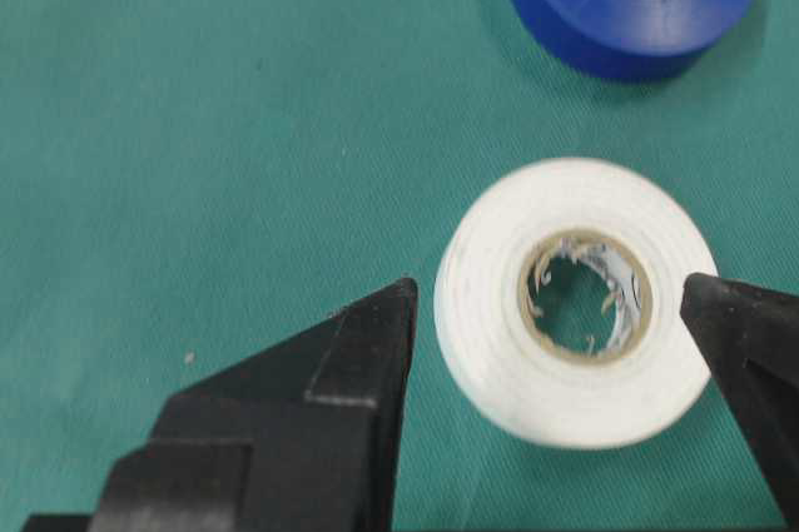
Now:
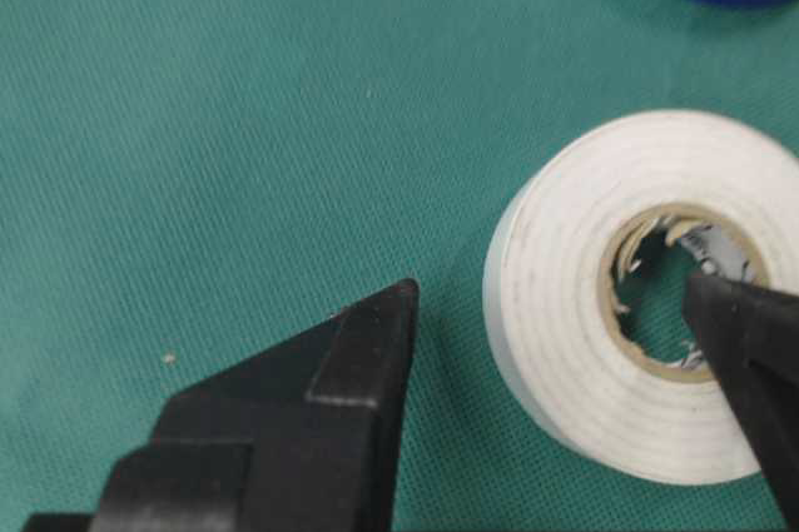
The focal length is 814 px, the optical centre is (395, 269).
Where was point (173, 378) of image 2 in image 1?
[192, 374]
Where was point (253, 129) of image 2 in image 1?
[255, 180]
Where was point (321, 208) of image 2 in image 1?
[307, 240]
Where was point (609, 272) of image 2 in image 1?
[526, 283]
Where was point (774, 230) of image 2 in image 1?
[652, 250]
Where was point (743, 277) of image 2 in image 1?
[633, 287]
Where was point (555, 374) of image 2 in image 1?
[487, 360]
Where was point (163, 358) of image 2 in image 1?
[184, 358]
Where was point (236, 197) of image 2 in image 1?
[241, 232]
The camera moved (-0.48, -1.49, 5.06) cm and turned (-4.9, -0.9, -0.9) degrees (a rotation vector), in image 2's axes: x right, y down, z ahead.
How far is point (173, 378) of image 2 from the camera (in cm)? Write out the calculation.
In image 1: (192, 374)
Lens distortion: small
Without the rotation = (192, 374) rotated by (4.9, 0.9, 0.9) degrees = (206, 301)
Disparity in y = 301 - 378 = -77 px
Pixels from centre = 301 - 269 = 32 px
Depth = (focal length * move down - pixels from centre * move ahead) / disparity = (814 * (-1.49) - 32 * 5.06) / (-77) = (-1212.86 - 161.92) / (-77) = -1374.78 / (-77) = 17.9 cm
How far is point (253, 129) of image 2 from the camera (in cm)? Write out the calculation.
In image 1: (255, 180)
Lens distortion: small
Without the rotation = (255, 180) rotated by (4.9, 0.9, 0.9) degrees = (268, 107)
Disparity in y = 107 - 129 = -22 px
Pixels from centre = 107 - 269 = -162 px
Depth = (focal length * move down - pixels from centre * move ahead) / disparity = (814 * (-1.49) - (-162) * 5.06) / (-22) = (-1212.86 - (-819.72)) / (-22) = -393.14 / (-22) = 17.9 cm
